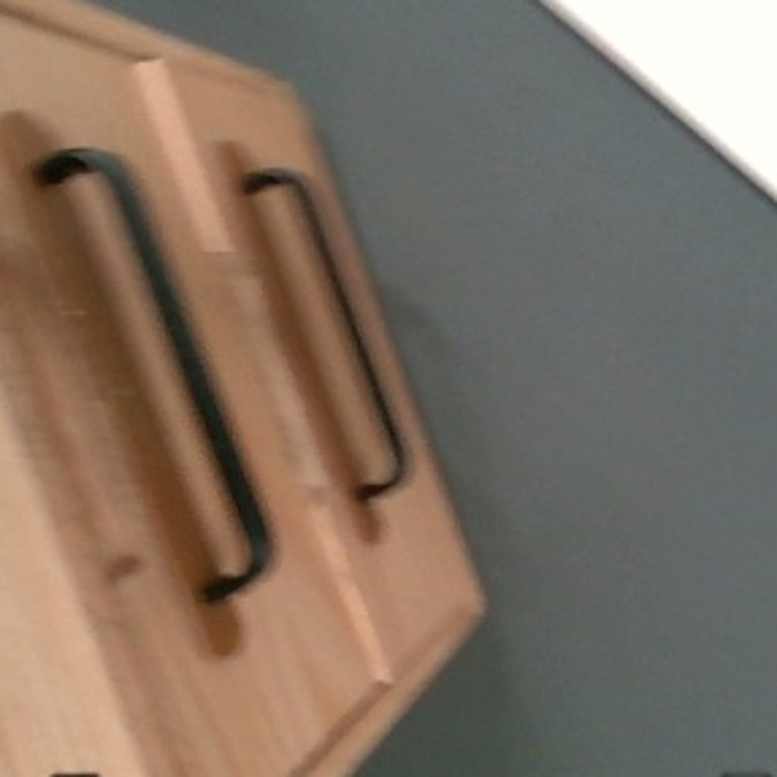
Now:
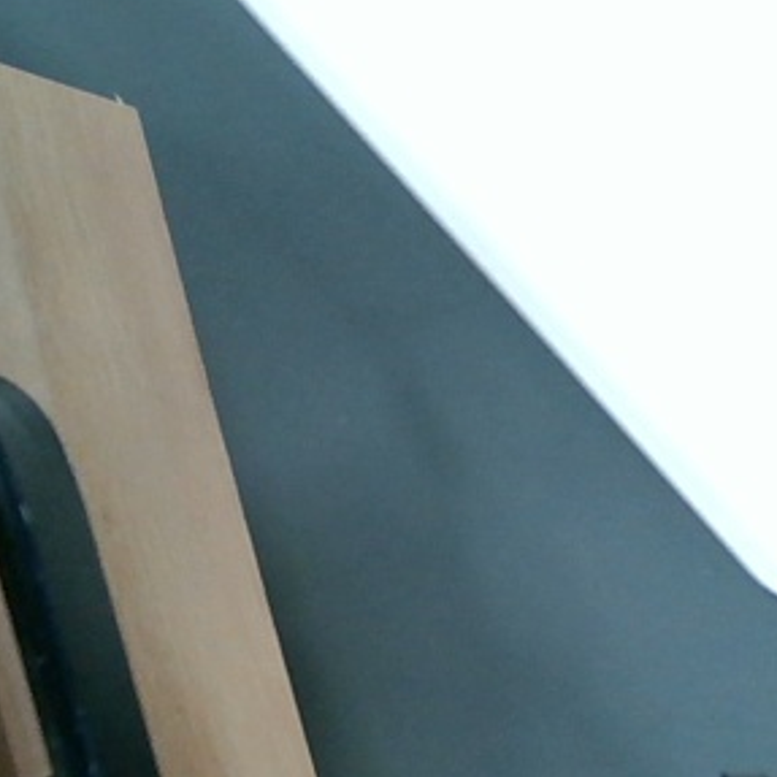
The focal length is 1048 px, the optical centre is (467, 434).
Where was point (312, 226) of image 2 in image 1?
[484, 41]
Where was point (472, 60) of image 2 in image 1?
out of view
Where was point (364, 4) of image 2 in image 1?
out of view
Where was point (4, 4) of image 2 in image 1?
out of view
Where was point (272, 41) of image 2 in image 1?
out of view
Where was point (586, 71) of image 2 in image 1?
out of view
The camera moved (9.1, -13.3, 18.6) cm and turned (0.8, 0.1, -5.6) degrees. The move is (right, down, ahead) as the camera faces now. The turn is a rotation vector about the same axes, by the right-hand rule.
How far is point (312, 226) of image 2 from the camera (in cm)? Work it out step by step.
In image 1: (484, 41)
Lens distortion: small
Corrected for the turn = (484, 41) rotated by (-0.8, -0.1, 5.6) degrees = (519, 61)
Shift in x = 519 - 312 = 207 px
Pixels from centre = 519 - 467 = 52 px
Depth = (focal length * move right - pixels from centre * move ahead) / shift = (1048 * 9.1 - 52 * 18.6) / 207 = (9536.8 - 967.2) / 207 = 8569.6 / 207 = 41.4 cm
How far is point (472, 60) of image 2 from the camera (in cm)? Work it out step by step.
In image 1: out of view, so can't triangulate
Depth by eye: about 38.2 cm
